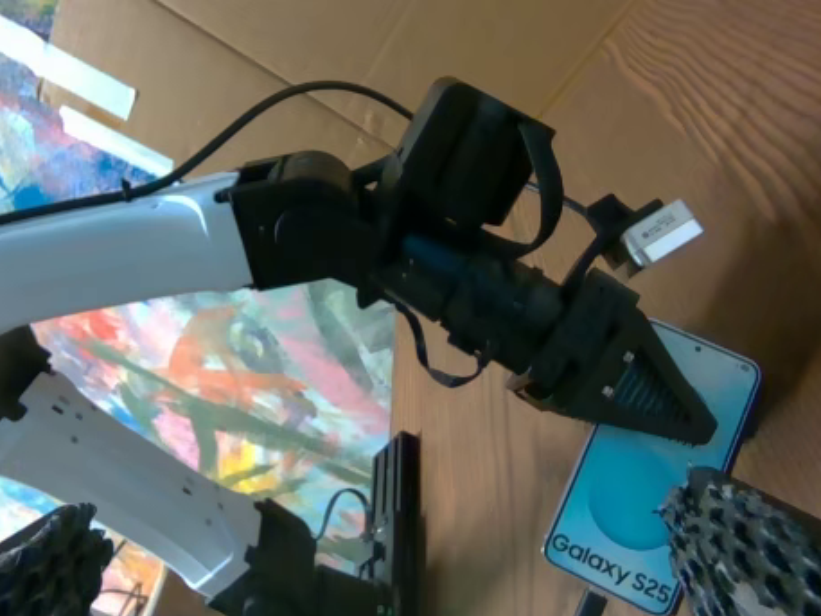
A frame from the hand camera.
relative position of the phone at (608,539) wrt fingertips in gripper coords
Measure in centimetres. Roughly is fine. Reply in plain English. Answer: Should be 13 centimetres to the right, 16 centimetres down and 16 centimetres forward.
